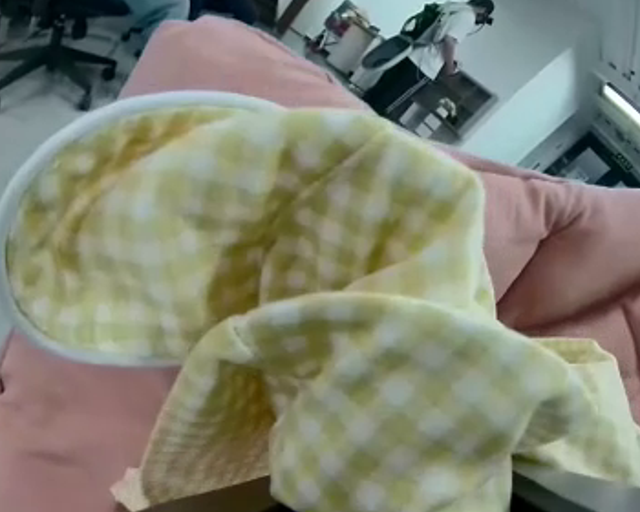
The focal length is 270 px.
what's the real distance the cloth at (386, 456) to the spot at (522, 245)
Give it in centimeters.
In the real scene, the cloth at (386, 456) and the spot at (522, 245) are separated by 28 cm, point to point.
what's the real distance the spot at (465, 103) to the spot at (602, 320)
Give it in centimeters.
In the real scene, the spot at (465, 103) and the spot at (602, 320) are separated by 335 cm, point to point.
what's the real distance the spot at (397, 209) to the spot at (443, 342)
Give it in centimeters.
In the real scene, the spot at (397, 209) and the spot at (443, 342) are separated by 4 cm, point to point.
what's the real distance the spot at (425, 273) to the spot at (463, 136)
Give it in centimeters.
In the real scene, the spot at (425, 273) and the spot at (463, 136) are separated by 336 cm, point to point.
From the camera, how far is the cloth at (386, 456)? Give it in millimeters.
The estimated depth of the cloth at (386, 456) from the camera is 50 mm.
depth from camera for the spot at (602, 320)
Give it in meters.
The spot at (602, 320) sits 0.21 m from the camera.
